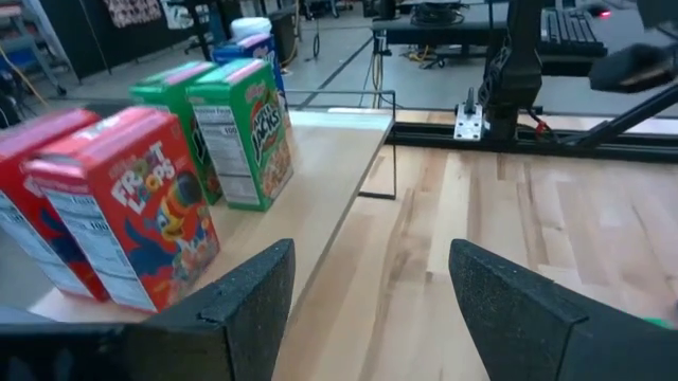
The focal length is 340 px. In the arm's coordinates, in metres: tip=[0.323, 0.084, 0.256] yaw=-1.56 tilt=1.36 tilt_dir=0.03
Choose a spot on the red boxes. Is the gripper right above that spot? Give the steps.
Red boxes: at (127, 212)
Where the gripper would land: below the picture
Gap right in the picture ~ -0.135 m
Gap up in the picture ~ 0.073 m
Picture right, in the arm's axes = (cos(yaw), sin(yaw)) = (cos(-1.56), sin(-1.56)) = (0.011, -1.000)
Picture up, in the arm's axes = (-sin(yaw), cos(yaw)) = (1.000, 0.011)
Move = gap right * picture right + gap up * picture up = -0.135 * (0.011, -1.000) + 0.073 * (1.000, 0.011) = (0.072, 0.136) m
Target = tip + move = (0.323, 0.084) + (0.072, 0.136) = (0.395, 0.220) m
Distance to move = sqrt(0.072**2 + 0.136**2) = 0.154 m
Lined up (within 0.02 m)? 0.154 >= 0.02, so no
